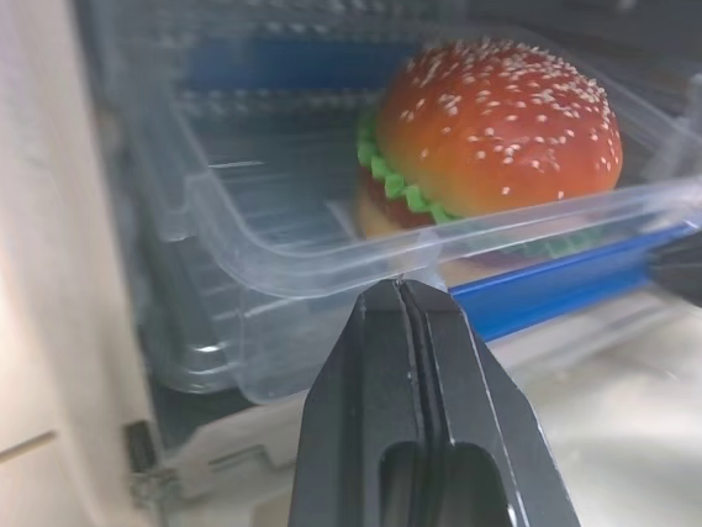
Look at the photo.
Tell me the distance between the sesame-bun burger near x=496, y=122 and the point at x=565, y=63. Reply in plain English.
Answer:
The Euclidean distance from the sesame-bun burger near x=496, y=122 to the point at x=565, y=63 measures 4.8 centimetres.
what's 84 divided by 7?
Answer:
84 divided by 7 is 12.
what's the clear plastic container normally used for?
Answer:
it's normally used for holding and storing things.
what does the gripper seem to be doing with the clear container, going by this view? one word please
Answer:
reaching
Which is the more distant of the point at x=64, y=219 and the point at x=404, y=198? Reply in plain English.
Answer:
Between the point at x=404, y=198 and the point at x=64, y=219, the one that lies farther from the camera is the point at x=404, y=198.
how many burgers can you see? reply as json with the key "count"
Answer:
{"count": 1}
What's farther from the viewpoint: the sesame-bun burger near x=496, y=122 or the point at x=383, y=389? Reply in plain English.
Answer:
Of the sesame-bun burger near x=496, y=122 and the point at x=383, y=389, the more distant from the viewpoint is the sesame-bun burger near x=496, y=122.
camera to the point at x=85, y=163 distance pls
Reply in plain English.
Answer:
Looking through the camera, the point at x=85, y=163 is about 8.9 centimetres away.
